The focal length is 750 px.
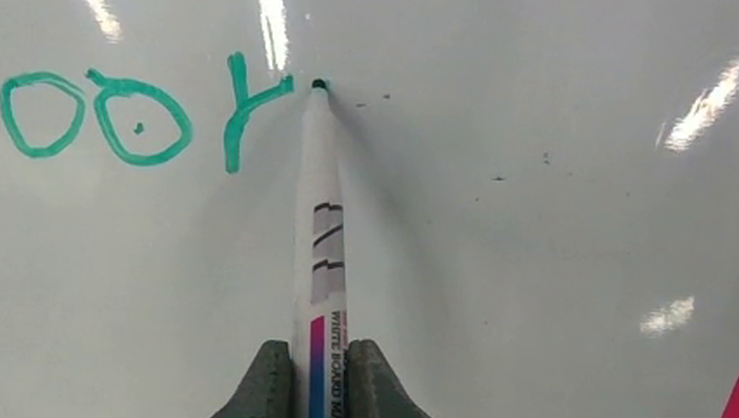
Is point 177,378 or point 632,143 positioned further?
point 177,378

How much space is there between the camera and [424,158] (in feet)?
0.618

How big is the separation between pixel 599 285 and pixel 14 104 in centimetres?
16.1

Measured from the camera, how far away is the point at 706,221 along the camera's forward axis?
7.39 inches

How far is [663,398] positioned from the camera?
0.211 meters

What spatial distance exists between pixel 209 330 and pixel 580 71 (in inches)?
4.90

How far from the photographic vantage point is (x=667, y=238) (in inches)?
7.50

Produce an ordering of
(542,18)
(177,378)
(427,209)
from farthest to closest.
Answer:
(177,378), (427,209), (542,18)

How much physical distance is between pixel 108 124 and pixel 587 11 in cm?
12.0

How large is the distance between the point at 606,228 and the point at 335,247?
3.25 inches

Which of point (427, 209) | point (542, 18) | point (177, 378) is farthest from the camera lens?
point (177, 378)

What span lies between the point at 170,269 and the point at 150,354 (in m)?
0.033

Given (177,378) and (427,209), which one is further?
(177,378)

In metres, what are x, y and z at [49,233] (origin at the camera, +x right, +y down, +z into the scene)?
(-0.093, 0.007, 0.212)

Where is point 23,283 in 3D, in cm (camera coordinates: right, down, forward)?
(-10.5, 2.3, 22.1)

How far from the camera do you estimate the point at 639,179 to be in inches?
7.27

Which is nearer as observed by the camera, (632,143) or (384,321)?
(632,143)

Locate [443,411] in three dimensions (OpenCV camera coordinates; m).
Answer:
(0.022, 0.061, 0.221)

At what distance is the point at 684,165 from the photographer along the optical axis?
7.18 inches

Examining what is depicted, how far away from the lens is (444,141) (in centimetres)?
18.6

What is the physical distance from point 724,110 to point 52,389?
21.2 centimetres

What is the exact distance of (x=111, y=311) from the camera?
22.1 centimetres

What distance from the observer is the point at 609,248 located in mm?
193
